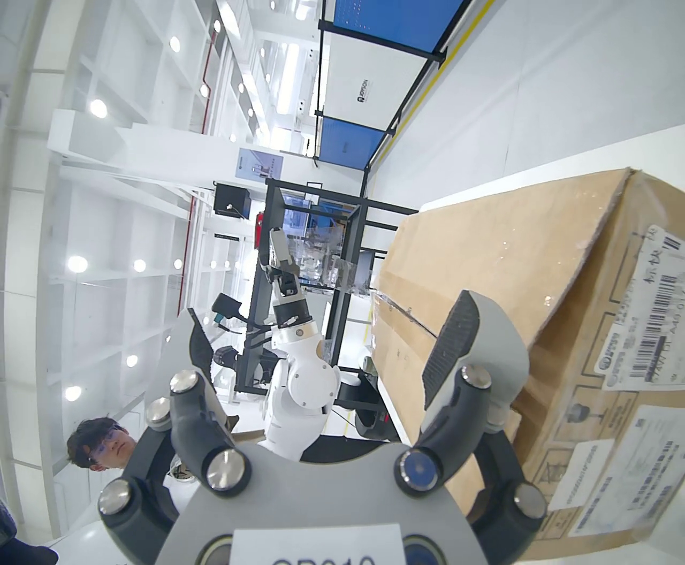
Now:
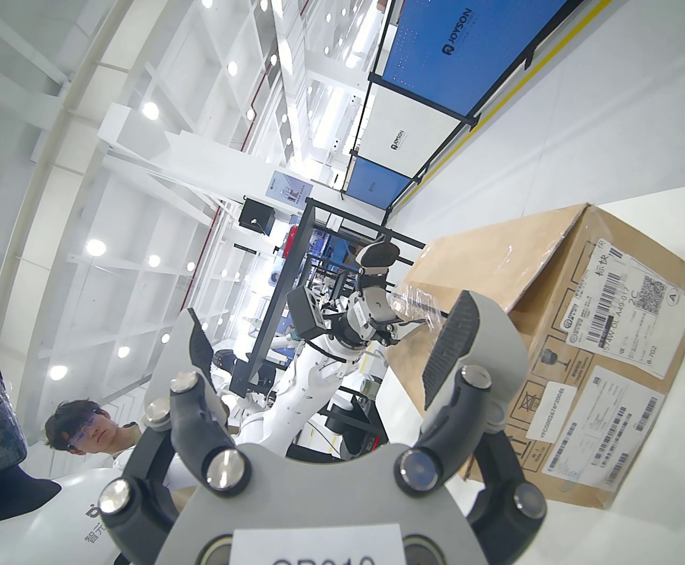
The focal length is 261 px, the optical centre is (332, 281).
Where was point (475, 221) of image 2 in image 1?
[460, 170]
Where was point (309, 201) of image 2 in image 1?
[270, 182]
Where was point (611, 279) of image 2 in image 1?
[665, 284]
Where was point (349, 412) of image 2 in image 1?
[357, 391]
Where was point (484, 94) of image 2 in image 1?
[451, 24]
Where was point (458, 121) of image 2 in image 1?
[424, 59]
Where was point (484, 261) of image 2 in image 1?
[473, 258]
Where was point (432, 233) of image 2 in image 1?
[413, 190]
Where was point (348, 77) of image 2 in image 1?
[301, 30]
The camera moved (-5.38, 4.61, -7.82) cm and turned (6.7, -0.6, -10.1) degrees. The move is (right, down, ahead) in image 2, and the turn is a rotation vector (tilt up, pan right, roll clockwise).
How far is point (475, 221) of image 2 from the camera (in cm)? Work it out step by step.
In image 1: (460, 170)
Lens distortion: small
With the camera's turn undone = (460, 170) rotated by (-6.7, 0.6, 10.1) degrees = (473, 227)
Parallax in y = 227 − 221 = 6 px, too small to triangulate
Depth by eye ≈ 189.1 cm
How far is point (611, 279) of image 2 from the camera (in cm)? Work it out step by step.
In image 1: (665, 284)
Lens distortion: too large to triangulate
Depth by eye ≈ 18.8 cm
